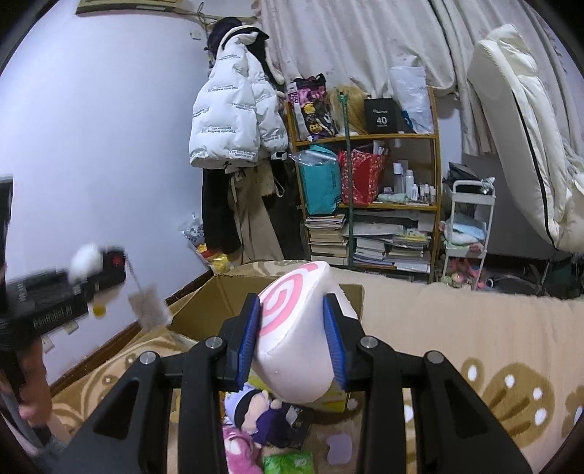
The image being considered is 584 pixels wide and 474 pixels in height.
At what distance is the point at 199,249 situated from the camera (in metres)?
1.18

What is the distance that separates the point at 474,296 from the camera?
35.5cm

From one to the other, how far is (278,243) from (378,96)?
0.94m

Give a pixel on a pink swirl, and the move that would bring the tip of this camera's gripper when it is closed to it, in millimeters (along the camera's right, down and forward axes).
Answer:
(299, 335), offset (2, 5, -34)

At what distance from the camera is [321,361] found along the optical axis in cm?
10.3

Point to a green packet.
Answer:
[288, 463]

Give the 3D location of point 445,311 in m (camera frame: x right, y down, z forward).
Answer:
(0.300, 0.135, 0.349)

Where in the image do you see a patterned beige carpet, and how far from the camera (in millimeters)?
(474,328), 284 millimeters

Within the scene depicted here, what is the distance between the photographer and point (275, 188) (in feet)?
3.92

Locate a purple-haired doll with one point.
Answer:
[255,404]

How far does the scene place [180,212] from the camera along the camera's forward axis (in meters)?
1.18

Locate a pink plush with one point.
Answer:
[239, 452]

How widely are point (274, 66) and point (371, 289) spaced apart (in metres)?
1.25

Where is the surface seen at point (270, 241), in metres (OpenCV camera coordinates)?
(-0.113, -0.004, 1.221)

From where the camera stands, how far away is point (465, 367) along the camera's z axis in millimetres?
224

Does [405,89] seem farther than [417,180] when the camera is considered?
No

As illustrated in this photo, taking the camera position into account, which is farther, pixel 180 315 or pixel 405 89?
pixel 405 89

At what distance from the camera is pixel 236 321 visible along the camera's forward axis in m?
0.09

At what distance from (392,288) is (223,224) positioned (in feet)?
2.92

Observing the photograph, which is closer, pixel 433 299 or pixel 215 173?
pixel 433 299

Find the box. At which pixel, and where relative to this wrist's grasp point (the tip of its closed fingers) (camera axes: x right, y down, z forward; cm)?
(219, 303), offset (-12.9, 7.3, 24.9)

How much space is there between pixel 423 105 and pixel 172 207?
1.36 m

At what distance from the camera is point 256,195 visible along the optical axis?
114.5 centimetres
